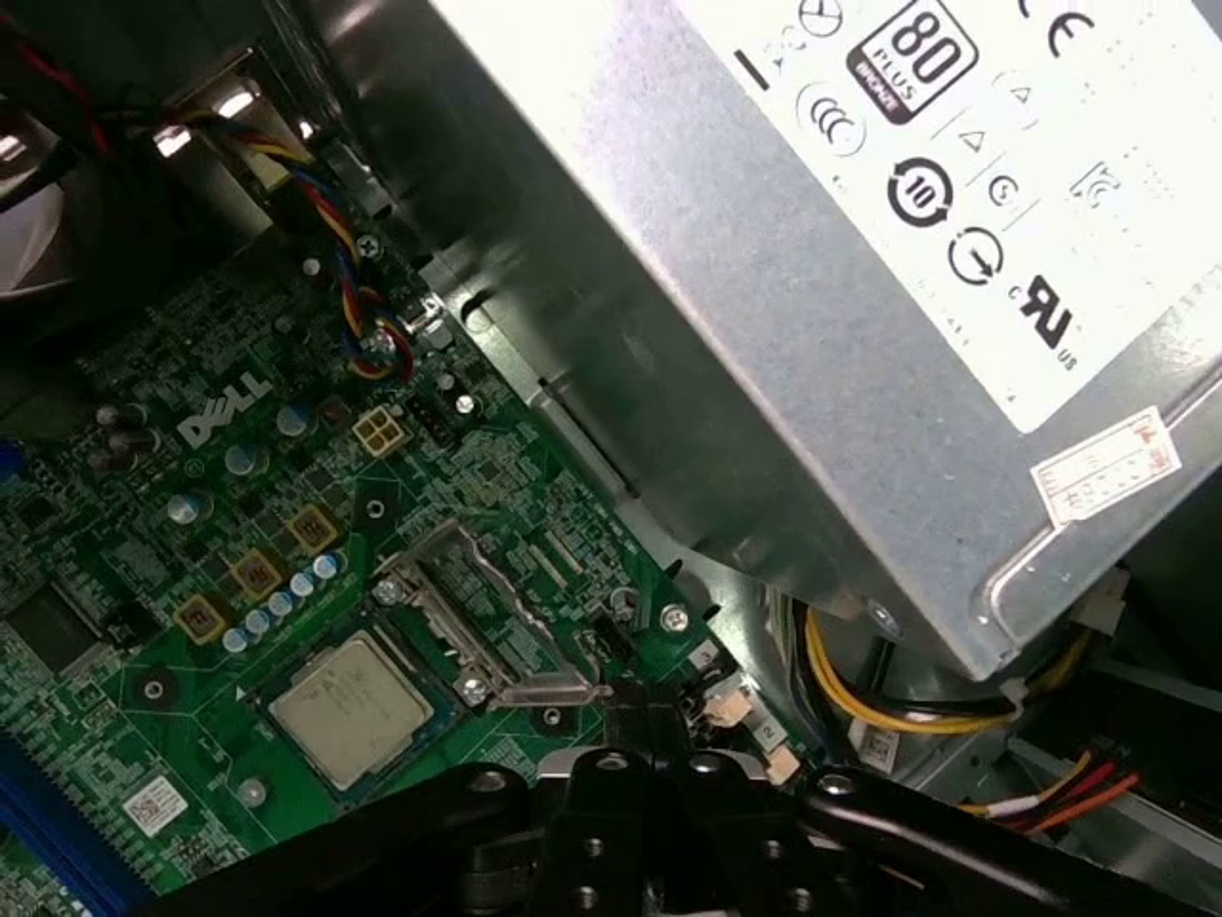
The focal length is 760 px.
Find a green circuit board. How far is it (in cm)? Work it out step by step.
Location: (167, 734)
Edge pixels: (61, 789), (522, 405)
Size in the image = √((522 − 61)² + (789 − 405)²) = 600 px
Real size ≈ 15.9 cm
Depth = focal length × real size ÷ size in the image = 760 × 15.9 ÷ 600 = 20.1 cm
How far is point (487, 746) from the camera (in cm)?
21.1
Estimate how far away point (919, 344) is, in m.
0.073
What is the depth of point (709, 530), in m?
0.155
